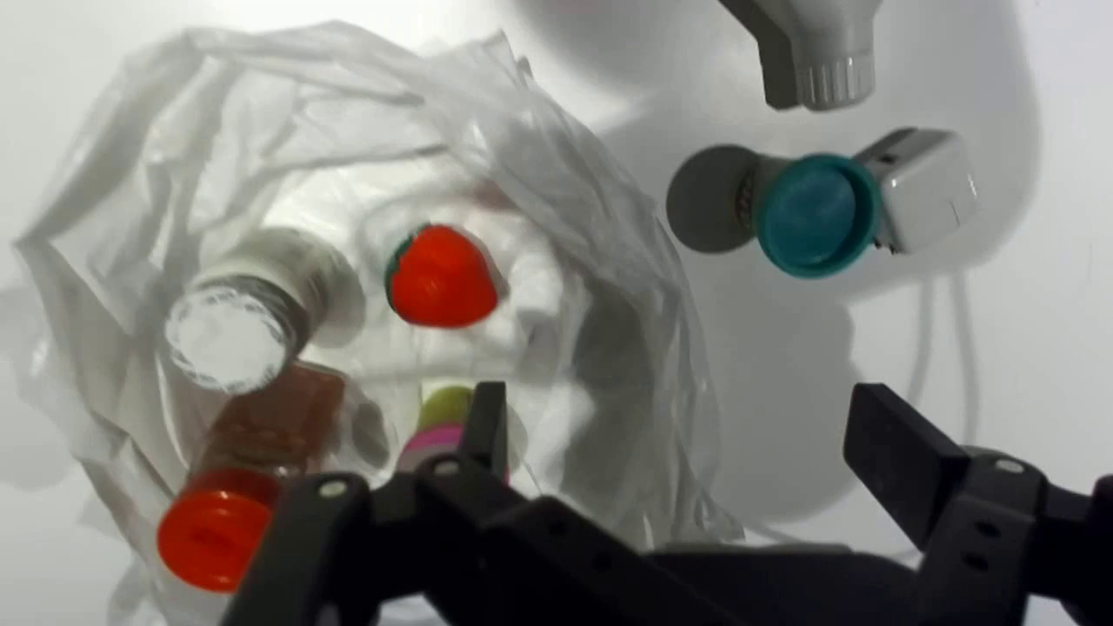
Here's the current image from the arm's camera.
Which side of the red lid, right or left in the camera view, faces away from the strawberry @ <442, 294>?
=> left
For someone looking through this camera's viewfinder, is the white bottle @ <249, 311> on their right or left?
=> left
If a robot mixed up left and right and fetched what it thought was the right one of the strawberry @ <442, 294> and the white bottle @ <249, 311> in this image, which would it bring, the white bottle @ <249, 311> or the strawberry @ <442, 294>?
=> the white bottle
